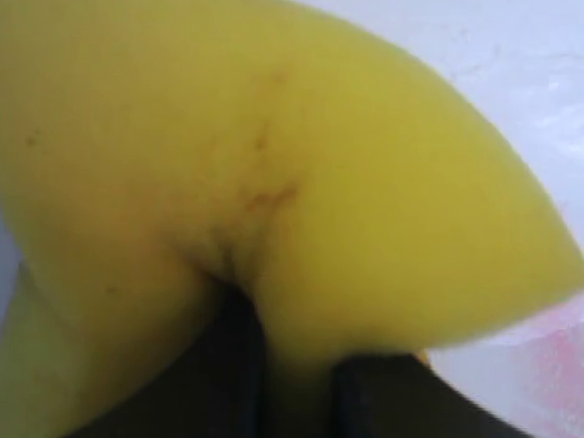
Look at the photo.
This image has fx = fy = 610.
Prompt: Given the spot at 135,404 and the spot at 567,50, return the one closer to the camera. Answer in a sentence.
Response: Between the spot at 135,404 and the spot at 567,50, the one that comes first in depth is the spot at 135,404.

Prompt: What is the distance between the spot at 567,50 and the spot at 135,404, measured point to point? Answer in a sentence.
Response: Measured in 3D, the distance from the spot at 567,50 to the spot at 135,404 is 12.6cm.

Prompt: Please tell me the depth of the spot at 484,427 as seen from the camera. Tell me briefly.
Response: The spot at 484,427 appears at a camera distance of 6.8cm.

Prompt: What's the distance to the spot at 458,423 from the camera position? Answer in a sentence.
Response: The distance from the camera to the spot at 458,423 comes out to 6.8cm.

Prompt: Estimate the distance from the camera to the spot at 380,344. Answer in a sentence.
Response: By my estimate, the spot at 380,344 is 8.8cm from the camera.

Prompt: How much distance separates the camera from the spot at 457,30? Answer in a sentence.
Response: The range from the camera to the spot at 457,30 is 14.2cm.

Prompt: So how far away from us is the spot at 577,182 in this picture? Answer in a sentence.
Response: The distance between the lens and the spot at 577,182 is 15.2cm.

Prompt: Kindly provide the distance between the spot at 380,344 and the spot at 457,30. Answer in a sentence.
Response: The spot at 457,30 lies at a distance from the spot at 380,344 of about 8.6cm.

